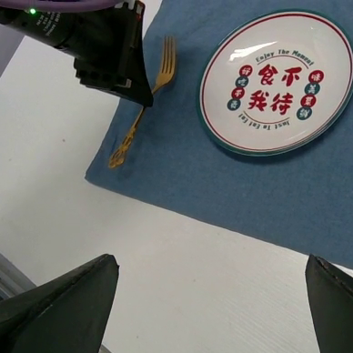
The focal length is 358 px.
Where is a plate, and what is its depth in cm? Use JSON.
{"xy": [278, 80], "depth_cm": 45.0}
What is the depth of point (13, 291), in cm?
53.7
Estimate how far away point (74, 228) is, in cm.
52.4
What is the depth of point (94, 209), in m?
0.518
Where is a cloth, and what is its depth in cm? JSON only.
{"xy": [316, 191], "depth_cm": 39.8}
